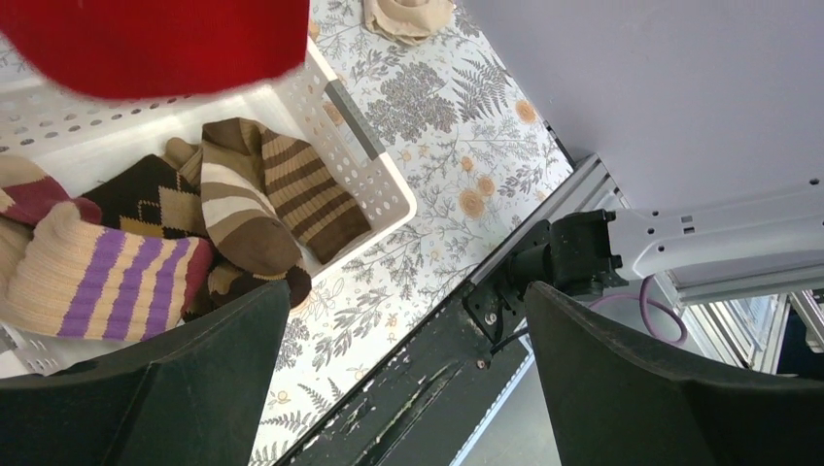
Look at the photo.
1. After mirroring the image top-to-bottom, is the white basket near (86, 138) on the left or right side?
left
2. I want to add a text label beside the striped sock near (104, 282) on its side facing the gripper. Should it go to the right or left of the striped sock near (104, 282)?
right
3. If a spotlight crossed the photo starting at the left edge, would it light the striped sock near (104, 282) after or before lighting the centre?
before
